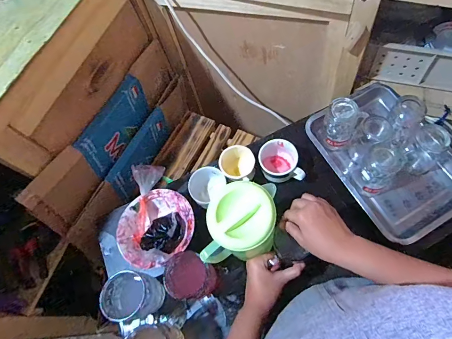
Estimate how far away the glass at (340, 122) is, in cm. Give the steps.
Opposite edges: (346, 97), (335, 148)
Physical size ≈ 12.2 cm
Apparent size = sqrt((346 - 335)^2 + (148 - 97)^2) = 52 px
Focal length ≈ 310 px
Depth = focal length * physical size / apparent size = 310 * 12.2 / 52 = 72.7 cm
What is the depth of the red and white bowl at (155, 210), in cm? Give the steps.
Opposite edges: (154, 189), (154, 269)
Physical size ≈ 16.8 cm
Apparent size = 269 - 189 = 80 px
Depth = focal length * physical size / apparent size = 310 * 16.8 / 80 = 65.1 cm
